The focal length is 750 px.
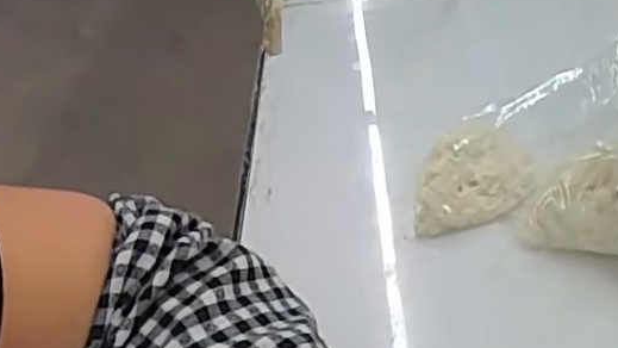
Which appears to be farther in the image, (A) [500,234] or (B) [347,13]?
(B) [347,13]

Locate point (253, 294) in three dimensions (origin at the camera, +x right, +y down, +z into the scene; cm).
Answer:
(-2.0, 4.4, 27.7)

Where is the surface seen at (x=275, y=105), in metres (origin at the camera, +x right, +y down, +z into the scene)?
(-0.023, -0.049, 0.532)

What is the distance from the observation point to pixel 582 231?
12.76 inches

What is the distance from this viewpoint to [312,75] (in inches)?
20.57

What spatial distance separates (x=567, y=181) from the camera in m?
0.33

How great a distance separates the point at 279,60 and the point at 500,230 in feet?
0.78

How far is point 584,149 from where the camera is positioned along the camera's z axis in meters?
0.33

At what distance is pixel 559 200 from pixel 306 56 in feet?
0.82

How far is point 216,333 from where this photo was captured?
252 mm

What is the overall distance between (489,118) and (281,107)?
0.620ft

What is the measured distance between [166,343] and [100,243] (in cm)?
5.4

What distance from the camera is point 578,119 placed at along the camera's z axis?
33.7 cm

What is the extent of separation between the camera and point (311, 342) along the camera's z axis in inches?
9.99

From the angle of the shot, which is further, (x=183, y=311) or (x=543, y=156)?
(x=543, y=156)

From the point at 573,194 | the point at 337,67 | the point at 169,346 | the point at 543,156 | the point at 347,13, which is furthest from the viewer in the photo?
the point at 347,13

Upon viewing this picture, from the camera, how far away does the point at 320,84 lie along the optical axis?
518 mm

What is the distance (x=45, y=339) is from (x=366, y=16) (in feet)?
1.25

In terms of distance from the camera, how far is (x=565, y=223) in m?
0.33

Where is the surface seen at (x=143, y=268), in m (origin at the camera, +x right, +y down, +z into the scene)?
(-0.058, 0.033, 0.273)

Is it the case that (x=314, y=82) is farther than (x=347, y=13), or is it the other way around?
(x=347, y=13)

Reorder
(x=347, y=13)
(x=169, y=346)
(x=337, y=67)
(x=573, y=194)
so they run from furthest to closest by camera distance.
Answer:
(x=347, y=13), (x=337, y=67), (x=573, y=194), (x=169, y=346)
